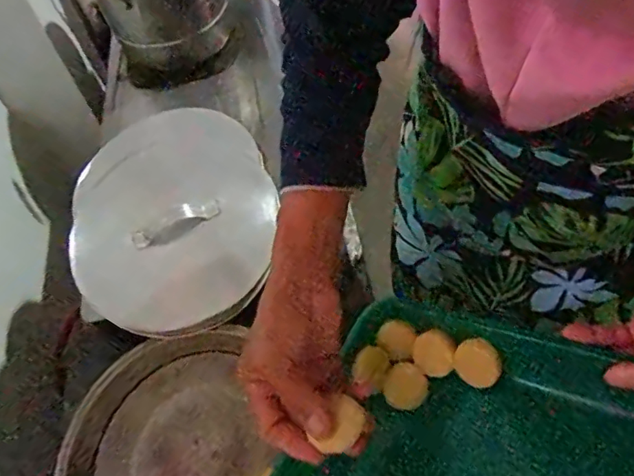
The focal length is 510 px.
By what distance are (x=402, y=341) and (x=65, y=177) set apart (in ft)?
3.254

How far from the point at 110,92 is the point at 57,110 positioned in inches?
10.84

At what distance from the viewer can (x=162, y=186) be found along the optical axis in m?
0.668

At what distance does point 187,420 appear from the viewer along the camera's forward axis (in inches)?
24.22

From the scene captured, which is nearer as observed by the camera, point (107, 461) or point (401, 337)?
point (401, 337)

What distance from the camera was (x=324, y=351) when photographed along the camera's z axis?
0.410 metres

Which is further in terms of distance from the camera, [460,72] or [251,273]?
[251,273]

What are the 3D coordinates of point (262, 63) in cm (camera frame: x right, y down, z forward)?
(-10.1, -32.8, 93.8)

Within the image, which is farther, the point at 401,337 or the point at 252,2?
the point at 252,2

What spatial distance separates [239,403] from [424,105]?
1.306 ft

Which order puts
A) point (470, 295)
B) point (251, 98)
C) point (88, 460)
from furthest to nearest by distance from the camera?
point (251, 98), point (470, 295), point (88, 460)

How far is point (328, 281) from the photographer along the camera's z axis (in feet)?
1.384

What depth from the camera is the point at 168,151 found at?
0.696 metres

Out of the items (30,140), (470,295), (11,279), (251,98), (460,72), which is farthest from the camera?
(11,279)

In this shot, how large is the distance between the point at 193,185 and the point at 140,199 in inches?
2.62

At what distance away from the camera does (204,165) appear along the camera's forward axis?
67.8cm

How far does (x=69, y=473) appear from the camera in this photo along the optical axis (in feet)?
1.854

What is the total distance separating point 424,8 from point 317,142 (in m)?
0.197

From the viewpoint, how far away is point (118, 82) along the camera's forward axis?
0.942 metres

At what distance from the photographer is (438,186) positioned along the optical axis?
56.7cm

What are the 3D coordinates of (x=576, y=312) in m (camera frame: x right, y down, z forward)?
(0.309, 0.086, 0.608)

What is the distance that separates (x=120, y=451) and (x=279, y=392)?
28.8 centimetres

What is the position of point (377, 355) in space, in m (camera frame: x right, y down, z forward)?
(0.058, 0.108, 0.495)
